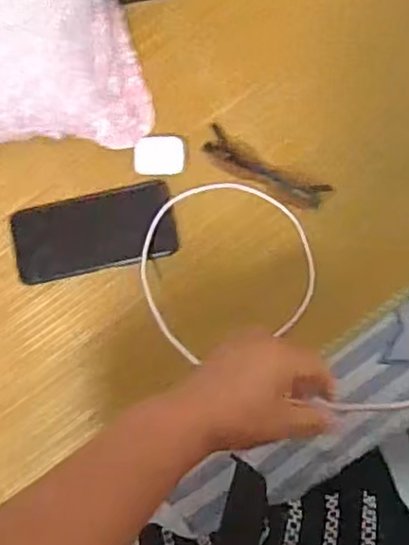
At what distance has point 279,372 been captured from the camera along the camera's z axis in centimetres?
46.1

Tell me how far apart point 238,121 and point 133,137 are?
4.30 inches

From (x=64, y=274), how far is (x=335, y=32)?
1.246ft

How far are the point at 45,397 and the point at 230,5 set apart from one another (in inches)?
17.39

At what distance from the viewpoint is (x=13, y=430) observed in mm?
680

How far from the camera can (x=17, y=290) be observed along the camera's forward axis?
0.679 meters

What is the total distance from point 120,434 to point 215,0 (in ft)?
1.548

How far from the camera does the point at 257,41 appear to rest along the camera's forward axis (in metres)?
0.678

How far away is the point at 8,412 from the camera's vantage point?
0.680 meters

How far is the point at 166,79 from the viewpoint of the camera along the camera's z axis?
680 mm

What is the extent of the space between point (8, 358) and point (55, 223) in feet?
0.458

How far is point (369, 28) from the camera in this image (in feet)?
2.221

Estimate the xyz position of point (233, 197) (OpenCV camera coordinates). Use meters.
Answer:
(0.031, -0.079, 0.670)

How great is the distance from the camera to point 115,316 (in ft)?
2.199

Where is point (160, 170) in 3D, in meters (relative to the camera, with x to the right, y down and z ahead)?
(-0.044, -0.106, 0.672)

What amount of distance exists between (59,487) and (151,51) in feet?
1.510

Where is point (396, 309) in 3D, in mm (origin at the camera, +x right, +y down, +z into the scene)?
(191, 35, 649)

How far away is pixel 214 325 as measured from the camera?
0.676 m
